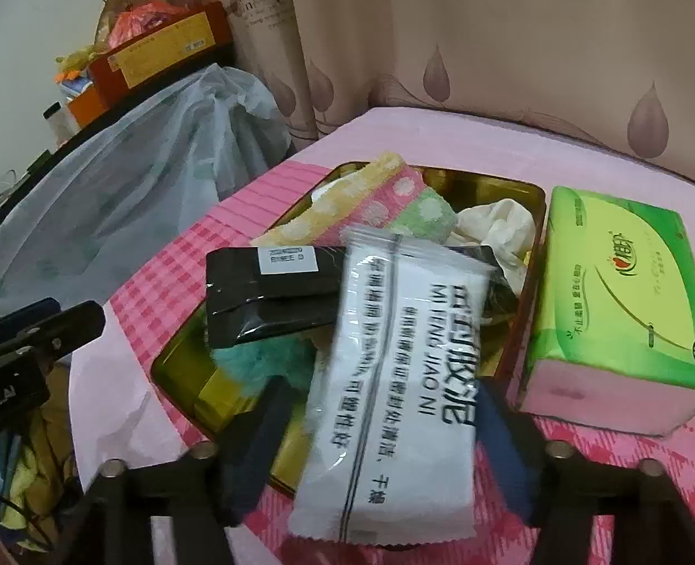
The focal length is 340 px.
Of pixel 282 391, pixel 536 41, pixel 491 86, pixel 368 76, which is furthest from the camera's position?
pixel 368 76

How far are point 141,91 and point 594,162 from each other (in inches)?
33.42

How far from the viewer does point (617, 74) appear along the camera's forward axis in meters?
0.233

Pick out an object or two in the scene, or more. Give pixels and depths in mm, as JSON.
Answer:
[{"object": "tin", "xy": [178, 366], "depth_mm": 190}]

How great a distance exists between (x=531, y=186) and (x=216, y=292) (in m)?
0.207

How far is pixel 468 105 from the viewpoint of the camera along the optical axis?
0.406 metres

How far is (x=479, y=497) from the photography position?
13.1cm

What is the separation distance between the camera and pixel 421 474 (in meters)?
0.089

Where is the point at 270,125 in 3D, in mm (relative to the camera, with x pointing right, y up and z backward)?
(-201, 397, -788)

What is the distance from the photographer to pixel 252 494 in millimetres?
72

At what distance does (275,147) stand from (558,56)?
2.440ft

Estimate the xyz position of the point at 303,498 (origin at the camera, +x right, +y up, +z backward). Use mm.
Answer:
(-15, -64, -88)

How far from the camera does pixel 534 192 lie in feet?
0.665

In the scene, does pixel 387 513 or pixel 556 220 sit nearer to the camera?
pixel 387 513

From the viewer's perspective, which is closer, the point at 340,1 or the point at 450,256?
the point at 450,256

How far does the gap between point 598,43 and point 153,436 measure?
55.5 centimetres

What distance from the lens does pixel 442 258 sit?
0.436 ft

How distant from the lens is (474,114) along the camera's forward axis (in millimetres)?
419
